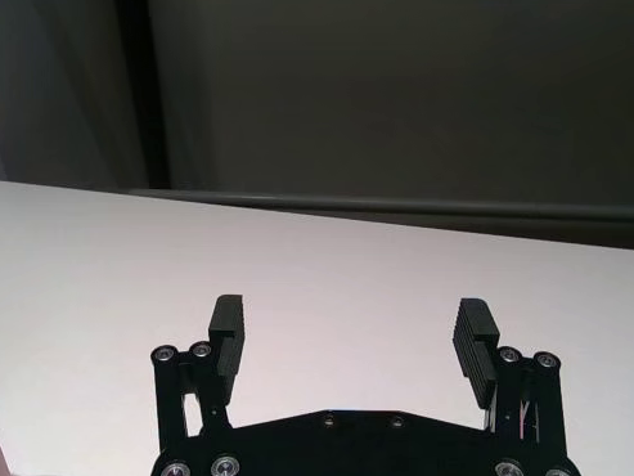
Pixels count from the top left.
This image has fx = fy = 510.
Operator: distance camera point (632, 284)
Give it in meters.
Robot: 0.376
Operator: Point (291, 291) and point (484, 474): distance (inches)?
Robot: 10.8
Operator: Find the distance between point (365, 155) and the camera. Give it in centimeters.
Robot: 93.6
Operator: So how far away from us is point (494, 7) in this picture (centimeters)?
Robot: 79.3
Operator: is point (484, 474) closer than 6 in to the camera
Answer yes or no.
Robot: yes
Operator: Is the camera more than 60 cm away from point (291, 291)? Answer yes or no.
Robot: no
